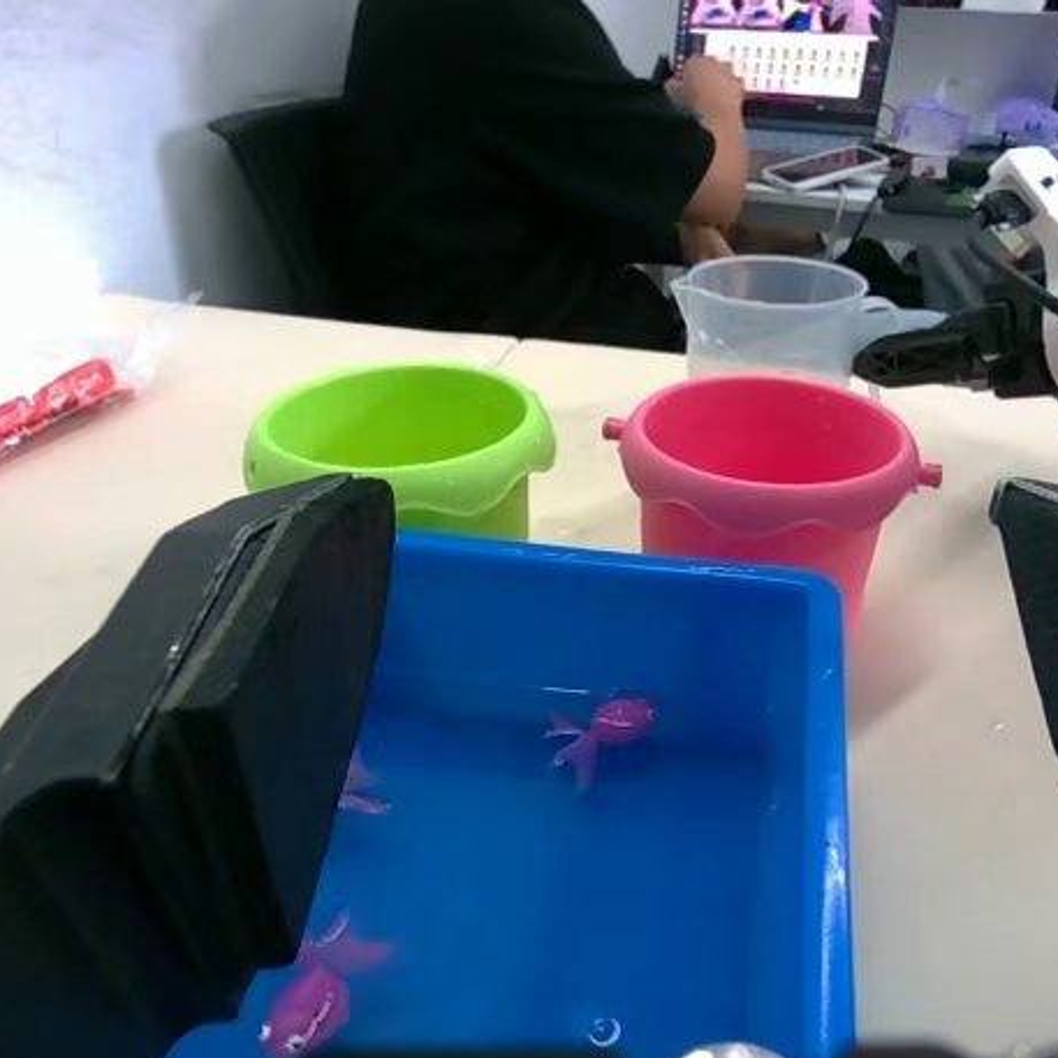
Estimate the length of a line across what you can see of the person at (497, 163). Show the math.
Physical size ~ 44.8 cm
Endpoints: (337, 149), (745, 186)
Apparent size = sqrt((745 - 337)**2 + (186 - 149)**2) = 410 px
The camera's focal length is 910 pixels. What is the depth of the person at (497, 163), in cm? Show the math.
Depth = focal length * physical size / apparent size = 910 * 44.8 / 410 = 99.4 cm
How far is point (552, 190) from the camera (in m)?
0.97
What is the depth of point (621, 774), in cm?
30.4
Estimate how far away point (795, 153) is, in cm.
125.9
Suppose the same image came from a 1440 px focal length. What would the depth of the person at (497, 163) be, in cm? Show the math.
Depth = focal length * physical size / apparent size = 1440 * 44.8 / 410 = 157.3 cm
